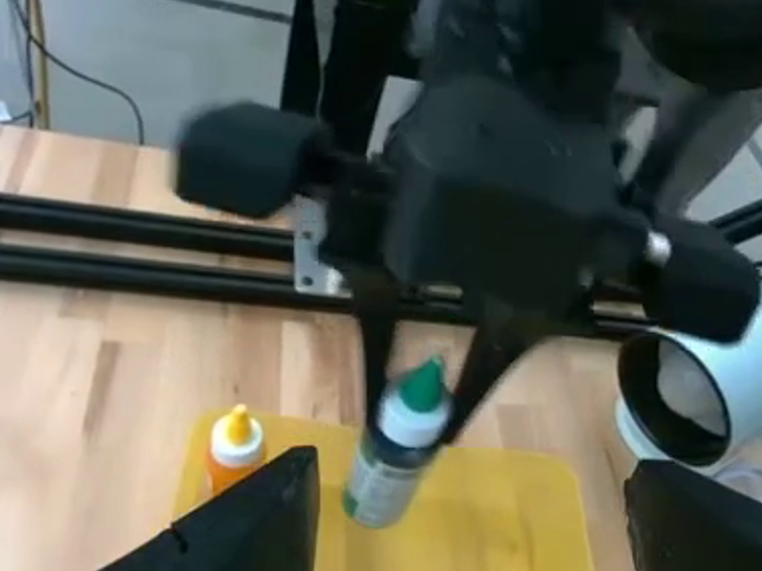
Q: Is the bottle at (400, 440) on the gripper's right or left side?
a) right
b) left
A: b
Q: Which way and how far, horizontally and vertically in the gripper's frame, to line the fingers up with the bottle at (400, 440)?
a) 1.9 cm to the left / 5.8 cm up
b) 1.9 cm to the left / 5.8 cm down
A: b
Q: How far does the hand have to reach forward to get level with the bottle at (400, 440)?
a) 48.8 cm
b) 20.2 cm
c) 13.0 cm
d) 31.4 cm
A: c
